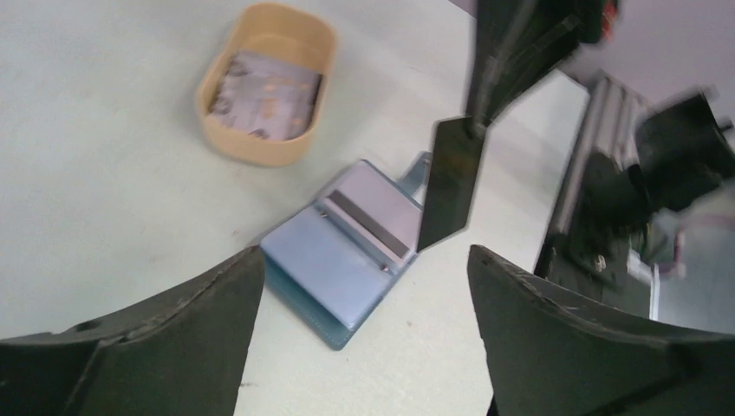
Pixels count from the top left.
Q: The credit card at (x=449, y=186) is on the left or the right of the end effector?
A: I'd say right.
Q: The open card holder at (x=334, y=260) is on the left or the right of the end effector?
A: I'd say left.
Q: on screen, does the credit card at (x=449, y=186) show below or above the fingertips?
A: In the photo, the credit card at (x=449, y=186) is above the fingertips.
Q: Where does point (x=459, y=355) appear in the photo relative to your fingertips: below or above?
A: In the photo, point (x=459, y=355) is below the fingertips.
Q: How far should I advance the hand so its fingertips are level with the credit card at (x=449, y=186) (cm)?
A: Around 7.0 cm to go.
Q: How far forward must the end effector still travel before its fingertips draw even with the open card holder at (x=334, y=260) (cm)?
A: 8.2 cm forward.
